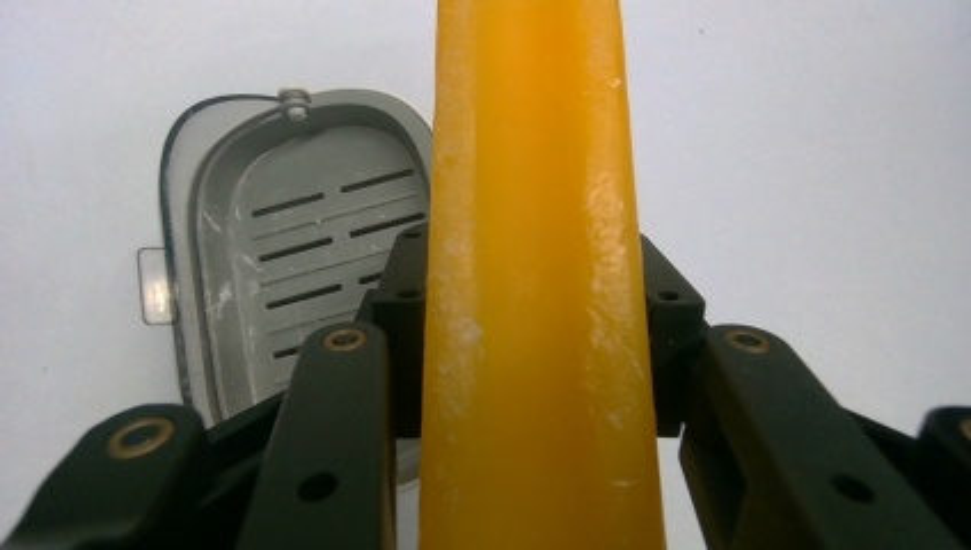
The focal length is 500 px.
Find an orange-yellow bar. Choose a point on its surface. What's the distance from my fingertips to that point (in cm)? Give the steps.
Where the fingertips would meet: pixel (507, 253), depth ≈ 10.8 cm
Orange-yellow bar: pixel (537, 431), depth ≈ 6.9 cm
Ahead = object depth − fingertip depth = 6.9 − 10.8 = -3.9 cm
Right of the fingertips ≈ 0.2 cm
Down from the fingertips ≈ 2.6 cm
Straight-line distance = √(ahead² + right² + down²) = √((-3.9)² + 0.2² + 2.6²) = 4.7 cm
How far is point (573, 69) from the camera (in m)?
0.083
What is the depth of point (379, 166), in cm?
17.1
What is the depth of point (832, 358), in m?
0.234
